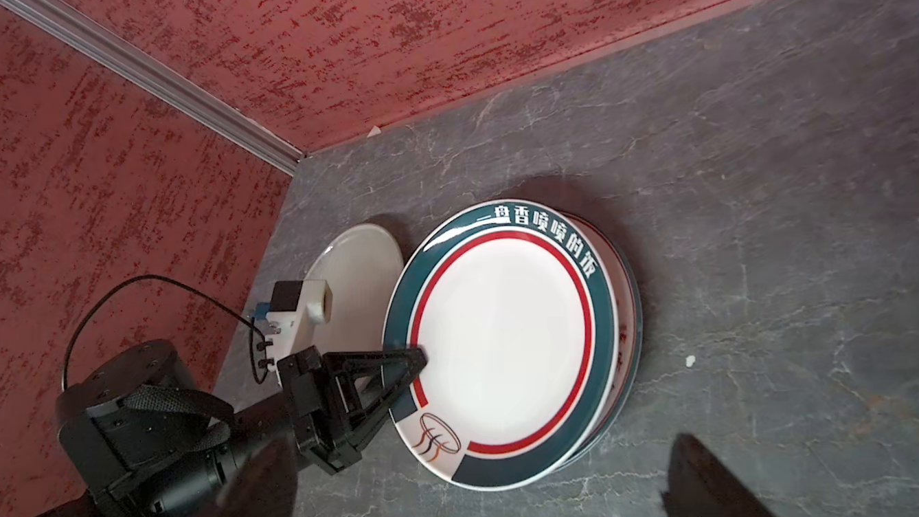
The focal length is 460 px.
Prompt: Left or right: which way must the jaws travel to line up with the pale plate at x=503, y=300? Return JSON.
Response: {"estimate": "right"}

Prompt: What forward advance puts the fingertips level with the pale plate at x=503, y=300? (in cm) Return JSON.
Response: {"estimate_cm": 25.6}

